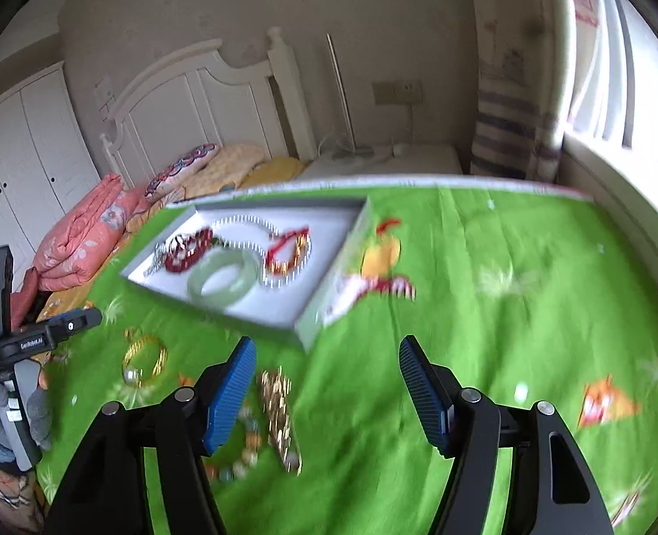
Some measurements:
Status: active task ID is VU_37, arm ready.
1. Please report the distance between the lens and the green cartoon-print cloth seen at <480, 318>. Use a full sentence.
Along the camera's viewing axis, the green cartoon-print cloth seen at <480, 318> is 173 mm out.
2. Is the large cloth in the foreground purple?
No, it's green.
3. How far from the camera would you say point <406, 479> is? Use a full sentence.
Relative to the camera, point <406, 479> sits at a depth of 107 mm.
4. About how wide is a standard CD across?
About 12 centimetres.
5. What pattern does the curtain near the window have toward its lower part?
It has dark horizontal stripes on a pale background.
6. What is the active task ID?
The active task ID is VU_37.
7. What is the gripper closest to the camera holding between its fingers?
Nothing, it's empty.
